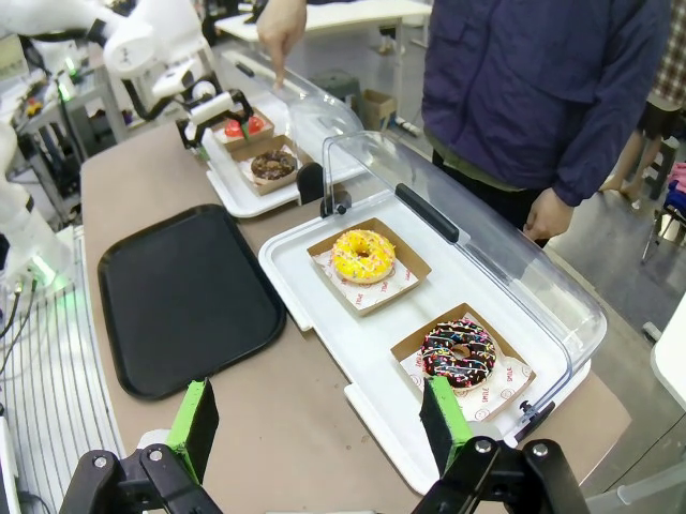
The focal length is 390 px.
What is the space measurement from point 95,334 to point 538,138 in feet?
2.59

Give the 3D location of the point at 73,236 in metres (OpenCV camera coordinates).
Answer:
(-0.629, -0.079, 0.785)

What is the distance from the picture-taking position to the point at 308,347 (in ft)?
1.72

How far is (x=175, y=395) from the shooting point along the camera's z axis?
47.9cm

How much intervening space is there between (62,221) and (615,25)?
245.4cm

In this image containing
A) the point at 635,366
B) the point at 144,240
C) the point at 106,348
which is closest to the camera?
the point at 106,348

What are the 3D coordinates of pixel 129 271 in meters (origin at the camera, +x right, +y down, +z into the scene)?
(-0.377, 0.004, 0.642)

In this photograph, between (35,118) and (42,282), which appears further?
(35,118)

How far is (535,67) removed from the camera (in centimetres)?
46.8

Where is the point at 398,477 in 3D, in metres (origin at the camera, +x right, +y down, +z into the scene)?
(0.067, 0.230, 0.387)

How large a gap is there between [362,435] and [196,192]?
56.9cm

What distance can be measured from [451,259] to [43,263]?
2.521ft

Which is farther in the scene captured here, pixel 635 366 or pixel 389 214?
pixel 635 366

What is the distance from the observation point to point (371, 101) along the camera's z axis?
229.2cm

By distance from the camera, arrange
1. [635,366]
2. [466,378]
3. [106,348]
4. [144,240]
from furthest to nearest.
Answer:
[635,366]
[144,240]
[106,348]
[466,378]

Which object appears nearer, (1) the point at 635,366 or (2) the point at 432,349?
(2) the point at 432,349

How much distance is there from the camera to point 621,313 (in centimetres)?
144.6

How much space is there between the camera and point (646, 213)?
174.3cm

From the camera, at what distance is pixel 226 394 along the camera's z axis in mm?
507

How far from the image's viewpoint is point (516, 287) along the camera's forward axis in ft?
1.56

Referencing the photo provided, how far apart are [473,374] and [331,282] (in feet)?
0.80

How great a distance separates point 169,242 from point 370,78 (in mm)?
2244

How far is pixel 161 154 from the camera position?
87.7 cm
